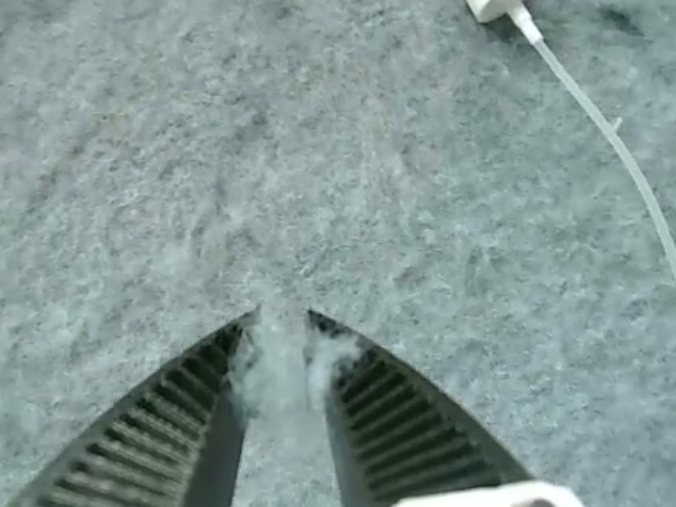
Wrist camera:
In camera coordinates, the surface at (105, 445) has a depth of 9 cm.
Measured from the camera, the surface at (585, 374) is 22 cm away.
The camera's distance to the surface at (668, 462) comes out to 21 cm.
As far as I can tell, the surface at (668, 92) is 23 cm from the camera.
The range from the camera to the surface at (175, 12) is 25 cm.
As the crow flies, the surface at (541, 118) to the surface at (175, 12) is 14 cm.
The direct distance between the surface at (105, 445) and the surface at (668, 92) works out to 22 cm.
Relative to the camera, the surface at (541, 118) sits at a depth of 23 cm.
